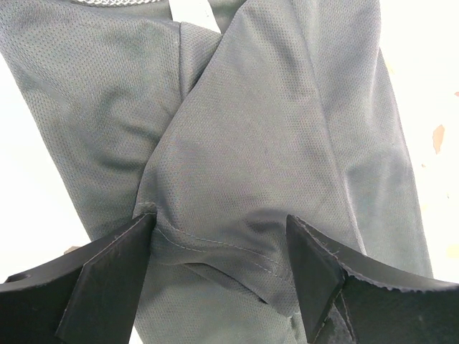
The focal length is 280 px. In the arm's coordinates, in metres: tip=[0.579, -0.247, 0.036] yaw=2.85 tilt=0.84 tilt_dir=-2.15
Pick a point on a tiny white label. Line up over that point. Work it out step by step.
Tiny white label: at (195, 12)
Spot straight below the gripper: (218, 220)
Error right in the picture ≈ -0.010 m
Error up in the picture ≈ 0.113 m
Picture right, in the arm's axes = (cos(yaw), sin(yaw)) = (cos(2.85), sin(2.85)) = (-0.958, 0.287)
Picture up, in the arm's axes = (-sin(yaw), cos(yaw)) = (-0.287, -0.958)
Move = error right * picture right + error up * picture up = -0.010 * (-0.958, 0.287) + 0.113 * (-0.287, -0.958) = (-0.023, -0.111) m
Goal = tip + move = (0.579, -0.247) + (-0.023, -0.111) = (0.556, -0.358) m
Distance to move = sqrt((-0.023)^2 + (-0.111)^2) = 0.113 m
Lined up before moving (within 0.02 m)? 0.113 >= 0.02, so no
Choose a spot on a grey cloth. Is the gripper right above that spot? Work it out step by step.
Grey cloth: at (260, 122)
Spot straight below the gripper: (218, 220)
Error right in the picture ≈ 0.024 m
Error up in the picture ≈ 0.053 m
Picture right, in the arm's axes = (cos(yaw), sin(yaw)) = (cos(2.85), sin(2.85)) = (-0.958, 0.287)
Picture up, in the arm's axes = (-sin(yaw), cos(yaw)) = (-0.287, -0.958)
Move = error right * picture right + error up * picture up = 0.024 * (-0.958, 0.287) + 0.053 * (-0.287, -0.958) = (-0.038, -0.044) m
Goal = tip + move = (0.579, -0.247) + (-0.038, -0.044) = (0.541, -0.291) m
Distance to move = sqrt((-0.038)^2 + (-0.044)^2) = 0.058 m
Lined up (within 0.02 m)? 0.058 >= 0.02, so no
